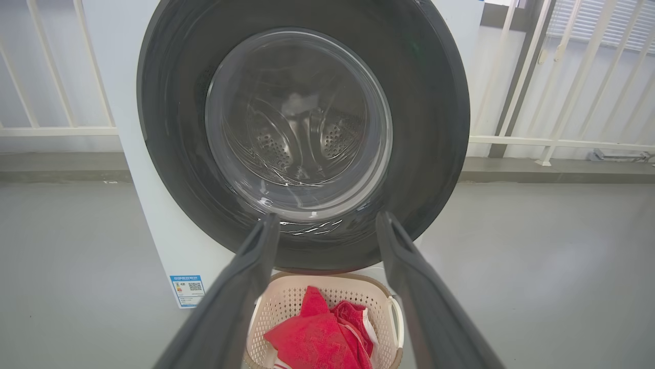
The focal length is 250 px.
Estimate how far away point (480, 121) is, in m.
1.49
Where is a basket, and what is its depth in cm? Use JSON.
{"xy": [287, 280], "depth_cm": 55.6}
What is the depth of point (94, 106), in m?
1.07
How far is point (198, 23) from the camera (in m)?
0.32
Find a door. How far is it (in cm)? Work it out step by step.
Position in the image: (435, 128)
Opposite edges: (144, 136), (468, 136)
Apparent size = 468 - 144 = 324 px
Actual size ≈ 45.7 cm
Distance = focal length × actual size / apparent size = 250 × 45.7 / 324 = 35.3 cm
